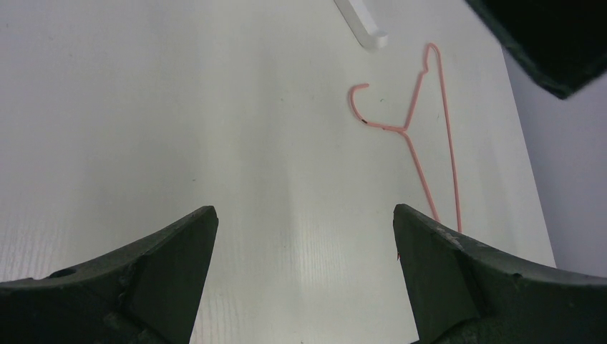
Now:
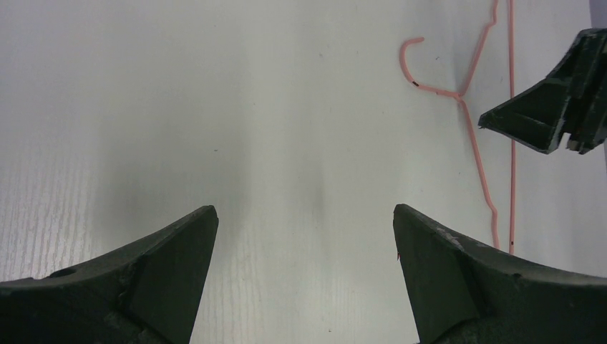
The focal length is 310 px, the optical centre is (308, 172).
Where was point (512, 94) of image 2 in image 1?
[448, 128]
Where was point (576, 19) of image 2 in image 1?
[493, 68]
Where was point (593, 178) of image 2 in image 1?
[526, 197]
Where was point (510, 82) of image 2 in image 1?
[445, 118]
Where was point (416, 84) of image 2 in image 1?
[364, 121]
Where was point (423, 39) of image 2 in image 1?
[368, 85]
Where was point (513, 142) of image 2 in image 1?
[454, 168]
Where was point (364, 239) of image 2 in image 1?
[328, 256]
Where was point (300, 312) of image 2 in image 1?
[274, 325]
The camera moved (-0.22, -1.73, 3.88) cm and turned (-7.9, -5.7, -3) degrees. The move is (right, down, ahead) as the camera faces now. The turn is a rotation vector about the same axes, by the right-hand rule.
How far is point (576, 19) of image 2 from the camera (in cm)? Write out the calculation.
Same point in image 1: (493, 68)
Lens distortion: small
Corrected for the turn = (493, 68) rotated by (7.9, 5.7, 3) degrees = (558, 20)
Parallax in x = 558 − 576 = -18 px
Pixels from centre = 558 − 308 = 250 px
Depth = (focal length × move right − pixels from centre × move ahead) / parallax = (310 × (-0.22) − 250 × 3.88) / (-18) = (-68.2 − 970) / (-18) = -1038.2 / (-18) = 57.7 cm
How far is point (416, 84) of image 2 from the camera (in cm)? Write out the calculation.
Same point in image 1: (364, 121)
Lens distortion: small
Corrected for the turn = (364, 121) rotated by (7.9, 5.7, 3) degrees = (403, 78)
Parallax in x = 403 − 416 = -13 px
Pixels from centre = 403 − 308 = 95 px
Depth = (focal length × move right − pixels from centre × move ahead) / parallax = (310 × (-0.22) − 95 × 3.88) / (-13) = (-68.2 − 368.6) / (-13) = -436.8 / (-13) = 33.6 cm
